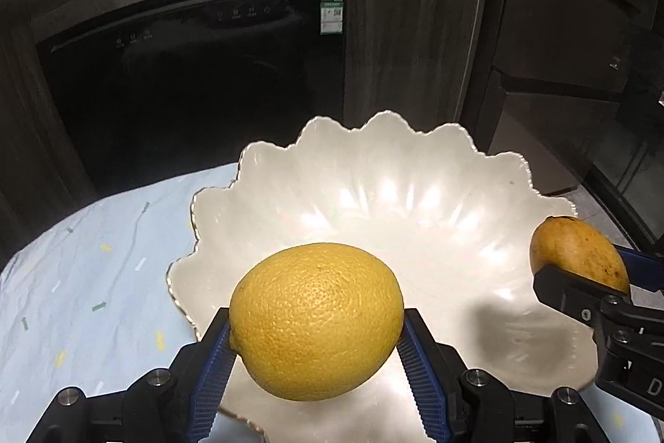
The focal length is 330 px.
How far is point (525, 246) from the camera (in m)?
0.229
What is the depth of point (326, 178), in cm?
27.5
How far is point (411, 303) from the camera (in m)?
0.225
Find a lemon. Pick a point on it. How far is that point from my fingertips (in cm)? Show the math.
Where the fingertips would meet: at (316, 315), depth ≈ 13.1 cm
Lemon: at (316, 316), depth ≈ 8.9 cm
Forward = object depth − fingertip depth = 8.9 − 13.1 = -4.2 cm
Right of the fingertips ≈ 0.0 cm
Down from the fingertips ≈ -1.1 cm
Total distance = √(forward² + right² + down²) = √((-4.2)² + 0.0² + (-1.1)²) = 4.3 cm
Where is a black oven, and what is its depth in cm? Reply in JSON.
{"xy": [174, 66], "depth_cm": 51.0}
